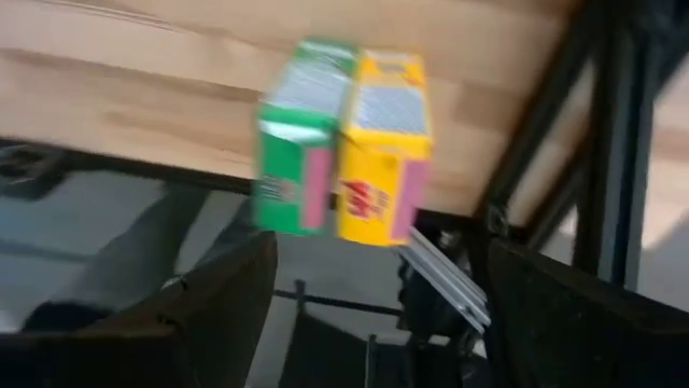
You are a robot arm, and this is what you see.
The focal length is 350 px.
How far does the camera sit from the spot at pixel [207, 106]? Report lengths in mm. Tell me briefly. Answer: Looking through the camera, the spot at pixel [207, 106] is about 297 mm away.
The spot at pixel [134, 148] closer than 450 mm to the lens? Answer: Yes.
Let me know whether the spot at pixel [481, 88] is farther from the camera than 400 mm. Answer: No.
What's the depth of the spot at pixel [180, 133] in this frame? Report lengths in mm. Tell me briefly. Answer: From the lens, the spot at pixel [180, 133] is about 318 mm away.
Does the gap between the lens and the spot at pixel [607, 38] exceed 300 mm? Answer: No.
I'd like the distance from the camera to the spot at pixel [504, 161]. Report lengths in mm. Tell me briefly. Answer: The camera sees the spot at pixel [504, 161] at a depth of 298 mm.
I need to know: is the spot at pixel [300, 108] over 300 mm from the camera? Answer: No.
